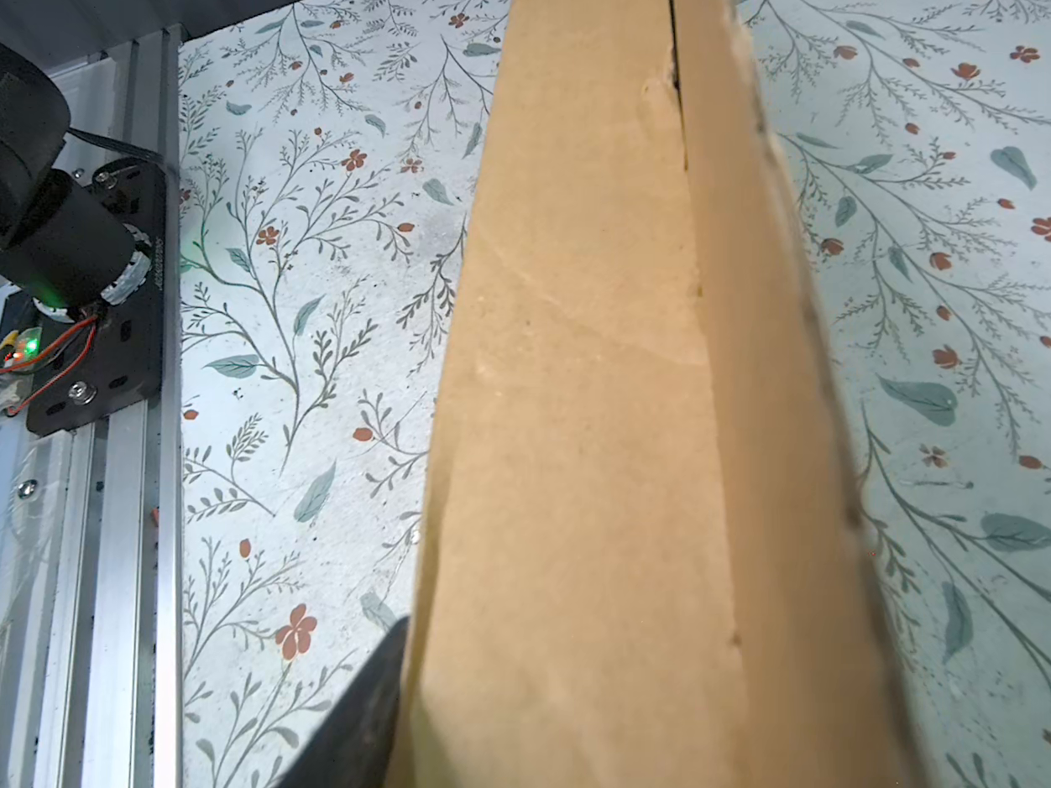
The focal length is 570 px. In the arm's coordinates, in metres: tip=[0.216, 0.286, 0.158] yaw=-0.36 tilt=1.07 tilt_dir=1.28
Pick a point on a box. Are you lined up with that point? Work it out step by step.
Box: pixel (562, 360)
Spot straight below the gripper: (564, 650)
Error right in the picture ≈ 0.002 m
Error up in the picture ≈ 0.040 m
Picture right, in the arm's axes = (cos(yaw), sin(yaw)) = (cos(-0.36), sin(-0.36)) = (0.936, -0.352)
Picture up, in the arm's axes = (-sin(yaw), cos(yaw)) = (0.352, 0.936)
Move = error right × picture right + error up × picture up = 0.002 × (0.936, -0.352) + 0.040 × (0.352, 0.936) = (0.016, 0.037) m
Target = tip + move = (0.216, 0.286) + (0.016, 0.037) = (0.232, 0.323) m
Distance to move = √(0.016² + 0.037²) = 0.040 m
Lined up (within 0.02 m)? 0.040 ≥ 0.02, so no
